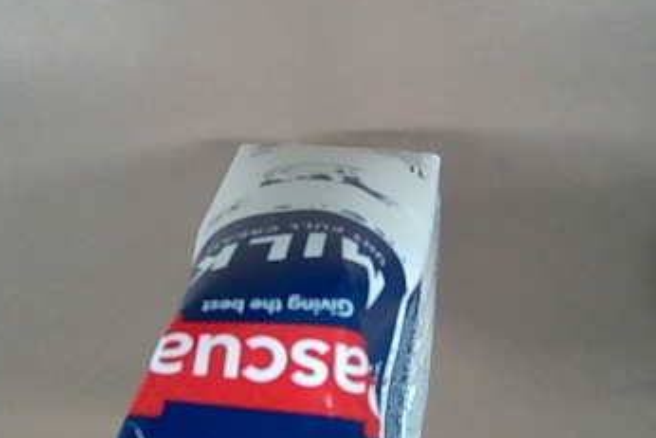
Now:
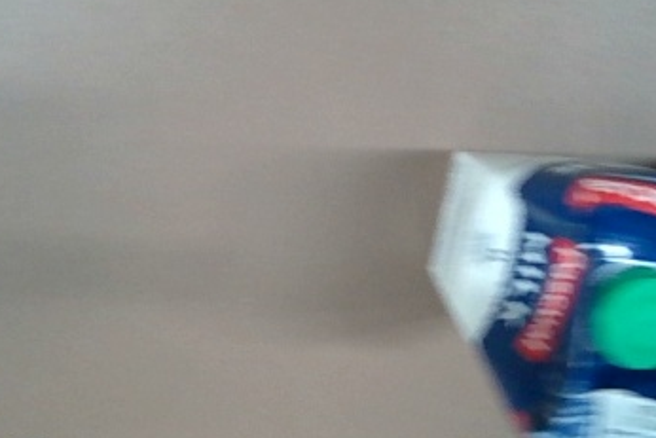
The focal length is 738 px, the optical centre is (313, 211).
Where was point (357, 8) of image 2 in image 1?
[374, 21]
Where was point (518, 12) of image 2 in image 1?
[575, 9]
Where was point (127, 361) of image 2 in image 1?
out of view
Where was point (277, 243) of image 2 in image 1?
hidden
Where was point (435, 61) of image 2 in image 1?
[474, 78]
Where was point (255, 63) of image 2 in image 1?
[254, 98]
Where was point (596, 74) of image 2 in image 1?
out of view
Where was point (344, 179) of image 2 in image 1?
hidden
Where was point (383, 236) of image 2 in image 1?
hidden
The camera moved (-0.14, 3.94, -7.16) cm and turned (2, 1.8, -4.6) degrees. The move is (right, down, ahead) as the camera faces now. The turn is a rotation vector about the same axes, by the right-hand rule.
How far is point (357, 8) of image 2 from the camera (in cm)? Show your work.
Same point in image 1: (374, 21)
Lens distortion: small
Without the rotation = (374, 21) rotated by (-2, -1.8, 4.6) degrees = (364, 53)
Parallax in y = 53 - 8 = 45 px
Pixels from centre = 53 - 211 = -158 px
Depth = (focal length * move down - pixels from centre * move ahead) / parallax = (738 * 3.94 - (-158) * (-7.16)) / 45 = (2907.72 - 1131.28) / 45 = 1776.44 / 45 = 39.5 cm
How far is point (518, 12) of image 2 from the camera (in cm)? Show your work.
Same point in image 1: (575, 9)
Lens distortion: small
Without the rotation = (575, 9) rotated by (-2, -1.8, 4.6) degrees = (561, 59)
Parallax in y = 59 - 12 = 47 px
Pixels from centre = 59 - 211 = -152 px
Depth = (focal length * move down - pixels from centre * move ahead) / parallax = (738 * 3.94 - (-152) * (-7.16)) / 47 = (2907.72 - 1088.32) / 47 = 1819.4 / 47 = 38.7 cm
